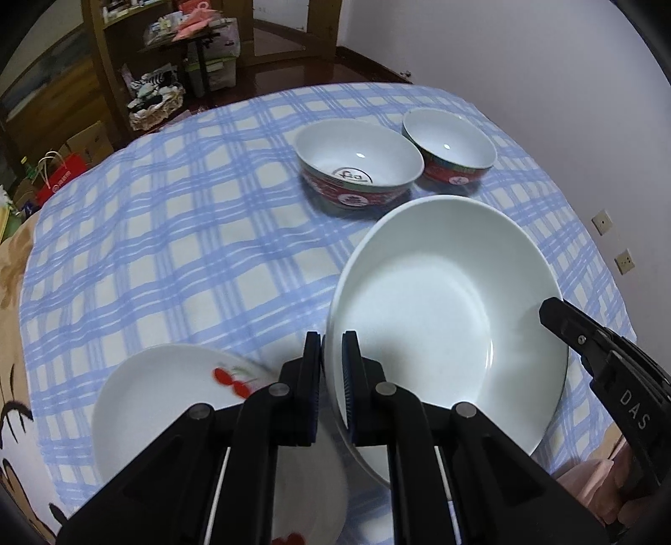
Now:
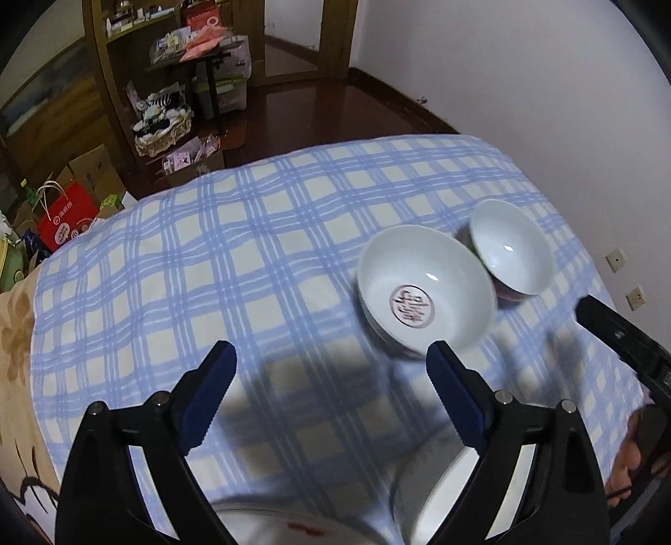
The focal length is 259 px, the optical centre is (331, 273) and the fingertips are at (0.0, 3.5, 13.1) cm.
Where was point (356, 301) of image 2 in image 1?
[301, 177]
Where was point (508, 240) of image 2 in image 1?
[446, 140]
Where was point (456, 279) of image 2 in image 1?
[388, 152]
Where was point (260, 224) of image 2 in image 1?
[231, 136]
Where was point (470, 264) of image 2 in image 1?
[400, 141]
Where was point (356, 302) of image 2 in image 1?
[301, 178]
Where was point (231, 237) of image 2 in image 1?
[207, 145]
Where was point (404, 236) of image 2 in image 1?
[342, 126]
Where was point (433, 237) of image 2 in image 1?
[366, 127]
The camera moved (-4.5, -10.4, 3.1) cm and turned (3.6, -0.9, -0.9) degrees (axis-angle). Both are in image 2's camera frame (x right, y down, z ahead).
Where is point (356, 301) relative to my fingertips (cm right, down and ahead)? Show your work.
Same point in image 1: (301, 177)
Lens distortion: small
Without the rotation = (301, 177) rotated by (-3.6, 0.9, 0.9) degrees = (307, 195)
Parallax in y = 195 − 301 = -106 px
Pixels from centre = 195 − 273 = -78 px
Depth = (focal length × move down − pixels from centre × move ahead) ÷ parallax = (259 × (-10.4) − (-78) × 3.1) ÷ (-106) = (-2693.6 − (-241.8)) ÷ (-106) = -2451.8 ÷ (-106) = 23.1 cm
Right of the camera = (x − centre x) × depth ÷ focal length = (356 − 331) × 23.1 ÷ 259 = 2.2 cm
Down from the camera = (y − centre y) × depth ÷ focal length = (301 − 273) × 23.1 ÷ 259 = 2.5 cm
Offset = (right, down, depth) − fingertips = (2.2, 2.5, 23.1) − (0.0, 3.5, 13.1) = (2.2, -1.0, 10.0) cm
If I closed now, would that point be between the fingertips? no
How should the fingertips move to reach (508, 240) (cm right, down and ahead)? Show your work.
Same point in image 1: (446, 140)
Lens distortion: too large to triangulate
Estimated depth ≈ 23.9 cm
Right of the camera ≈ 19.7 cm
Down from the camera ≈ -3.7 cm
Offset = (right, down, depth) − fingertips = (19.7, -3.7, 23.9) − (0.0, 3.5, 13.1) = (19.7, -7.2, 10.8) cm
If I closed now, would that point be between the fingertips? no
